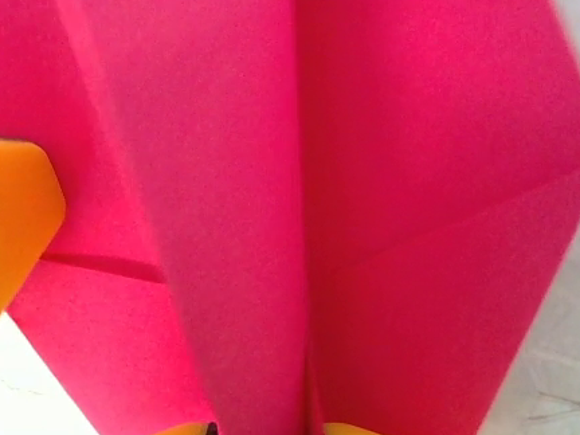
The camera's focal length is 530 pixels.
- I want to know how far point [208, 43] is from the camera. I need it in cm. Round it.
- Around 8 cm
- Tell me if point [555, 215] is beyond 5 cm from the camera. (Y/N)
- Y
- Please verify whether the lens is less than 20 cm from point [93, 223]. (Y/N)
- Y
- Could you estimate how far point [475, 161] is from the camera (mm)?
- Around 86 mm
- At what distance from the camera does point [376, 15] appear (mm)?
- Around 84 mm
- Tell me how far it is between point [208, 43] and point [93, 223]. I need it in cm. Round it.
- Around 4 cm
